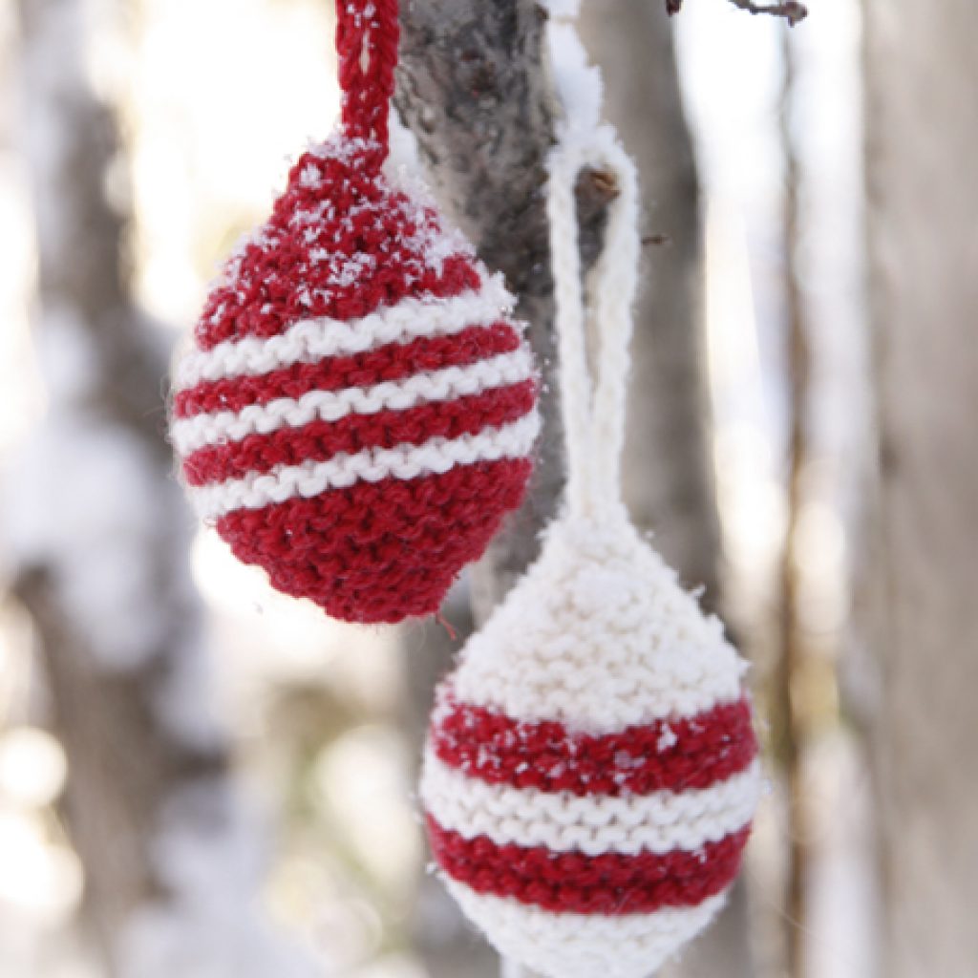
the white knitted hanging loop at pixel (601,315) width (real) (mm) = 14
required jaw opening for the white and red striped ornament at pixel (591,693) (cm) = 6
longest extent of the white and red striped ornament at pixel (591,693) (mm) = 162
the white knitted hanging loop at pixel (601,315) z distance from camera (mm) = 284
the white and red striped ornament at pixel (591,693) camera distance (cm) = 27
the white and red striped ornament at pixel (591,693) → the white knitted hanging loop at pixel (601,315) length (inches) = 3
